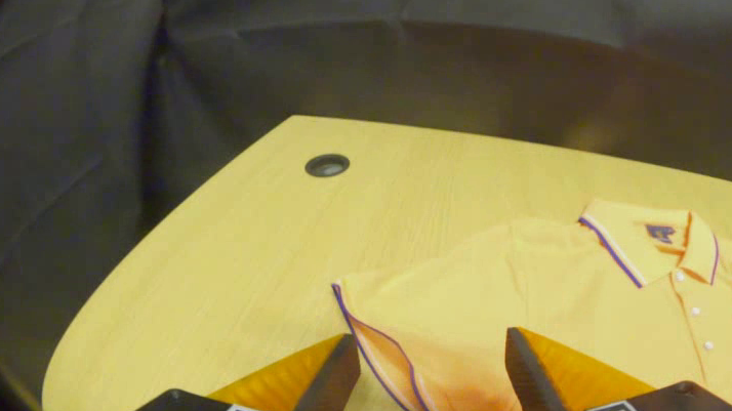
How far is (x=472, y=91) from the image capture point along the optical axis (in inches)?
14.91

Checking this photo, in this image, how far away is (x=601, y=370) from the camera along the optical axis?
82 millimetres

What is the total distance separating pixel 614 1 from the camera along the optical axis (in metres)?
0.23

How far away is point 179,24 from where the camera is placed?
423 millimetres

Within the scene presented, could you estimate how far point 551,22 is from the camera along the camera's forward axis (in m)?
0.28

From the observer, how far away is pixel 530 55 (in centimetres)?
32.0

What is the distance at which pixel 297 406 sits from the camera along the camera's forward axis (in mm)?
87

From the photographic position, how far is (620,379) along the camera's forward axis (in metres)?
0.07
